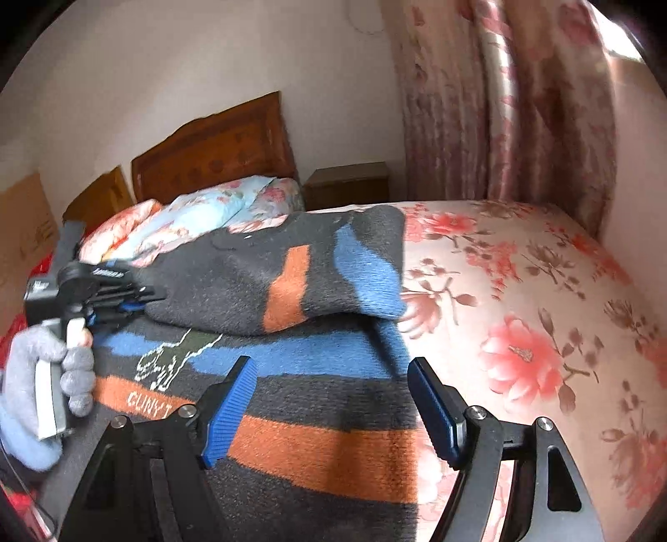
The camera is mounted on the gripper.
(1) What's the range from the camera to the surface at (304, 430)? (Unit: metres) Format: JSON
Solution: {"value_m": 0.135}
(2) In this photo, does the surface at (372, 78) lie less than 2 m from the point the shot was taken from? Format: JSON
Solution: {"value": true}
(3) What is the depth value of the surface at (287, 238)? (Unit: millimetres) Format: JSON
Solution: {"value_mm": 316}
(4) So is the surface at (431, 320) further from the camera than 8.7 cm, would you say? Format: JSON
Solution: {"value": true}
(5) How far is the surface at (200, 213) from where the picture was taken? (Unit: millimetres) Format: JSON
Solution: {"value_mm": 934}
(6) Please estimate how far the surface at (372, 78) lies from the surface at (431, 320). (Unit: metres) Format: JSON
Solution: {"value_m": 1.606}
